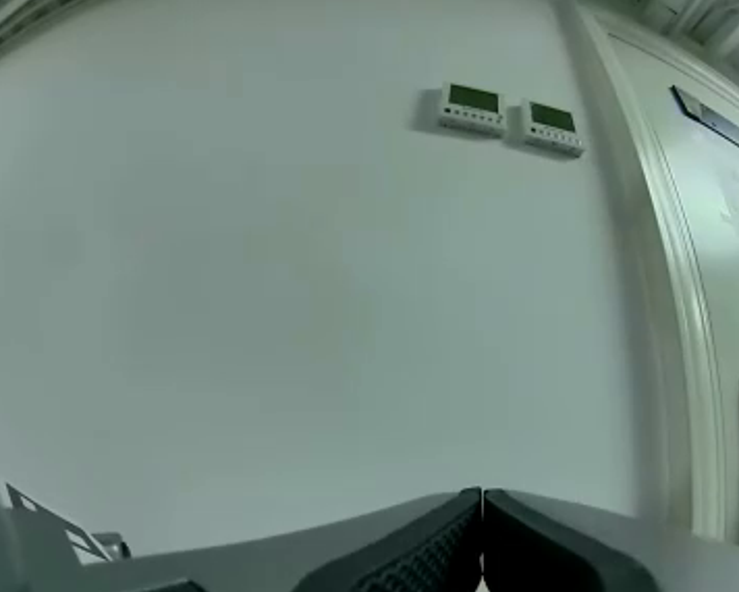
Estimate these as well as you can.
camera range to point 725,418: 199mm.
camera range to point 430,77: 410mm.
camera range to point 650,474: 193mm.
